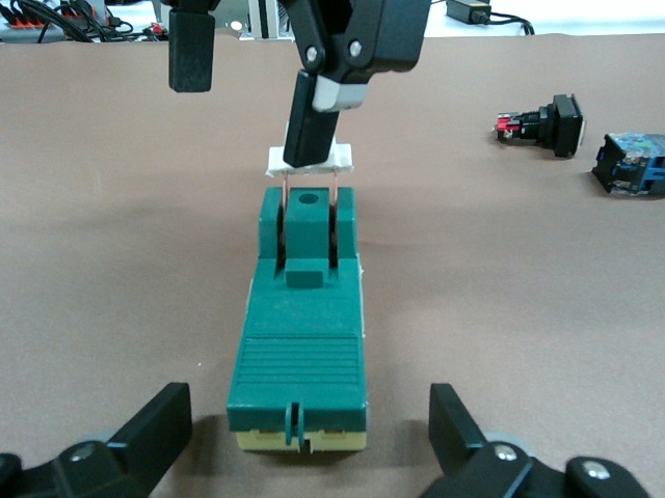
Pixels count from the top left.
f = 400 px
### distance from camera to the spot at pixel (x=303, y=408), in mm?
Depth: 120 mm.

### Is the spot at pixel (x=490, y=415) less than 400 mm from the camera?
Yes

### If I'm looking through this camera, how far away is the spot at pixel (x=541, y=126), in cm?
Looks like 31.6 cm.

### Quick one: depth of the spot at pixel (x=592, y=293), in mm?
197 mm or so.

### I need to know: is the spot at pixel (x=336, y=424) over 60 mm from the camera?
Yes

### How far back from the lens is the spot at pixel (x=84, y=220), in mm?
248 mm from the camera.

